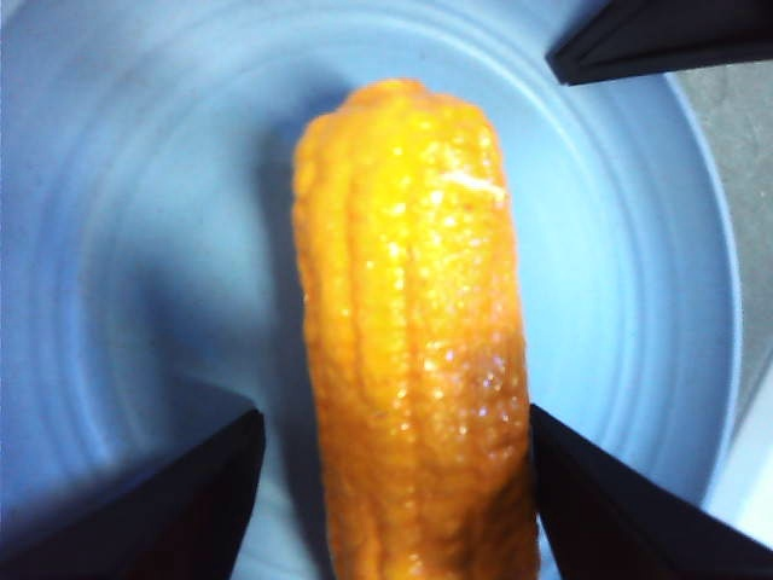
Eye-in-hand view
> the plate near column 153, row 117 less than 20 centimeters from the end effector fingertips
Yes.
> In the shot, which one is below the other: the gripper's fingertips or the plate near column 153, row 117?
The gripper's fingertips.
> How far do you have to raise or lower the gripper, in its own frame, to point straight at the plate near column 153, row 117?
Up: 6.4 centimeters.
